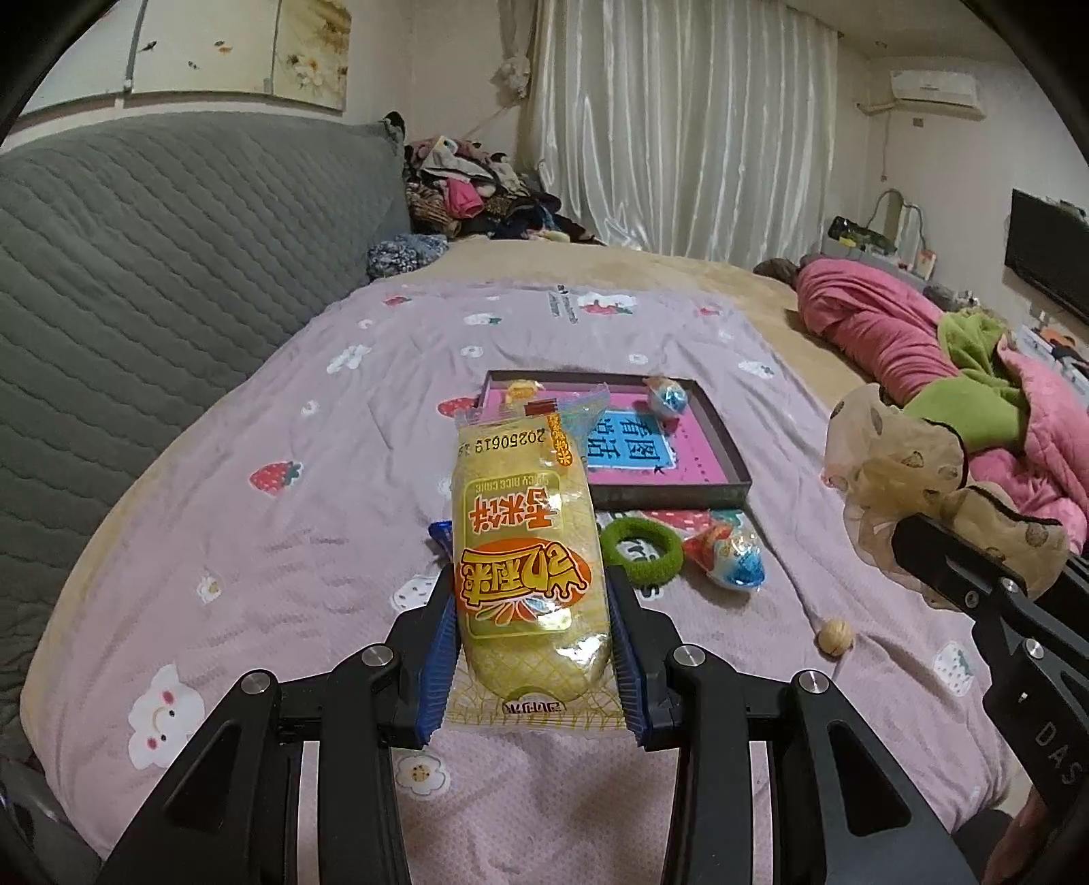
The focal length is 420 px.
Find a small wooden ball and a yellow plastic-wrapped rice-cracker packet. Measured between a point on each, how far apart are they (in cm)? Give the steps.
Small wooden ball: at (837, 634), depth ≈ 27.3 cm
Yellow plastic-wrapped rice-cracker packet: at (535, 665), depth ≈ 9.2 cm
Offset across the image ≈ 27.6 cm
Depth offset = 27.3 − 9.2 = 18.1 cm
Distance = √(offset across the image² + depth offset²) = √(27.6² + 18.1²) = 33.0 cm
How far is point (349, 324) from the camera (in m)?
0.749
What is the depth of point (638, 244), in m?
2.273
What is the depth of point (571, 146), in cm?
201.0
